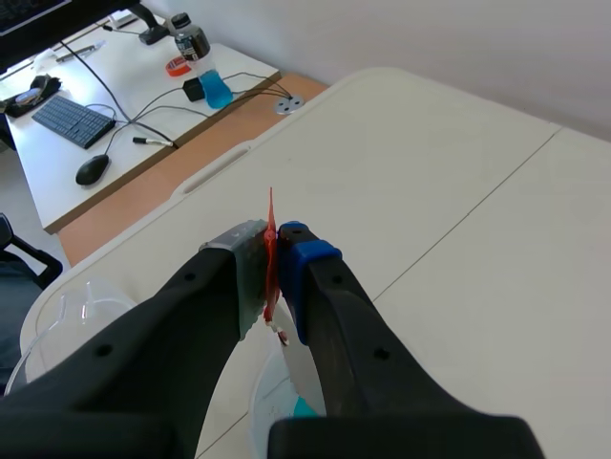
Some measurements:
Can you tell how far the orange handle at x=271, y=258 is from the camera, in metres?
0.122 m
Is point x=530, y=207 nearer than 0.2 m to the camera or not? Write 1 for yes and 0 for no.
0
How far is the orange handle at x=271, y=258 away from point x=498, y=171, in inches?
12.0 in
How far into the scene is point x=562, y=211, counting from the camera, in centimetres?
30.9 cm
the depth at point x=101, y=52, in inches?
56.8 in
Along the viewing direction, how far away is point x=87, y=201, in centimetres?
86.6 cm
